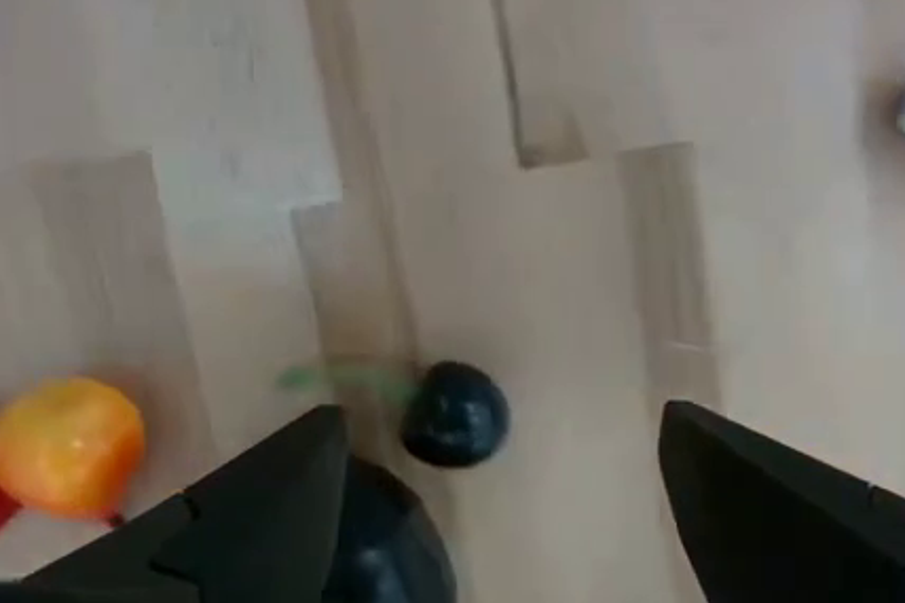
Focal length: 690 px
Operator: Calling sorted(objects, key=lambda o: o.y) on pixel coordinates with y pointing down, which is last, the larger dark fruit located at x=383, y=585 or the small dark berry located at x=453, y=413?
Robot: The larger dark fruit.
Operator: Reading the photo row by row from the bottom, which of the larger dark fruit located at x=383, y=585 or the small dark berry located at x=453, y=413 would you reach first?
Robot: The larger dark fruit.
